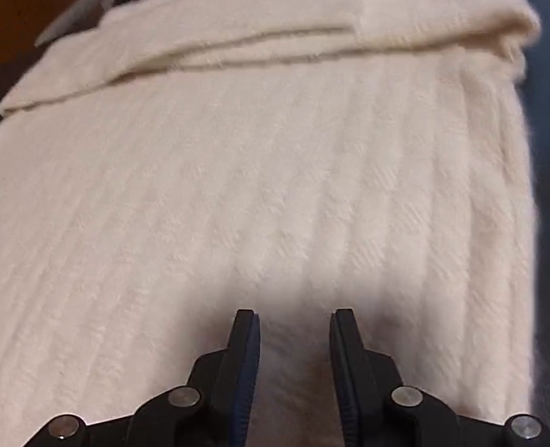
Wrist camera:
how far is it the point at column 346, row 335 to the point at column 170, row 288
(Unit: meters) 0.093 meters
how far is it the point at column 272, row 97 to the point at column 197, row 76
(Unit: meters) 0.081 meters
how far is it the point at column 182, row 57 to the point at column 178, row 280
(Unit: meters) 0.195 meters
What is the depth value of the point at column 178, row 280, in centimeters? 17.1 centimeters
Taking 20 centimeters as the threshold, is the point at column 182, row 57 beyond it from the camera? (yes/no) yes
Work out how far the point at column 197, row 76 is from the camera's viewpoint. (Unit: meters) 0.279 meters
